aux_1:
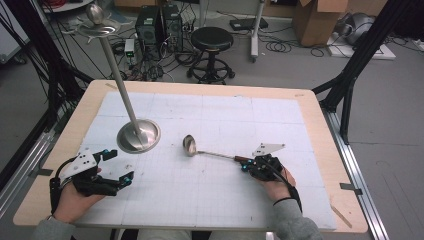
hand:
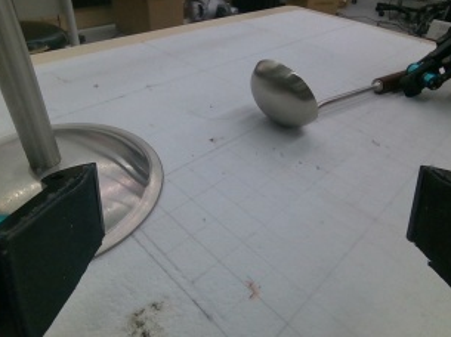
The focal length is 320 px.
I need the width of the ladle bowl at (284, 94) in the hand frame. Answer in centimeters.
Something like 6.7 cm.

